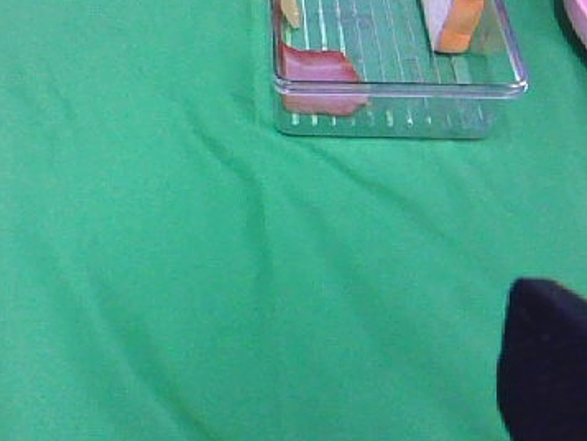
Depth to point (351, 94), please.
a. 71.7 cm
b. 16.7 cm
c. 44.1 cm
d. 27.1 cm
c
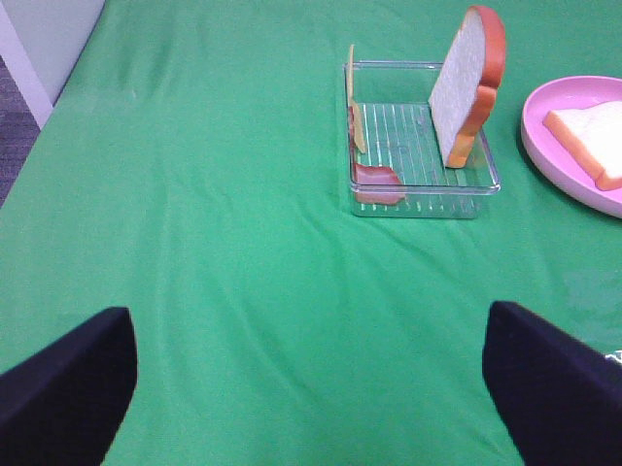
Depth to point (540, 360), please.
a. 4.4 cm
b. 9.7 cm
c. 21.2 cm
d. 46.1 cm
b
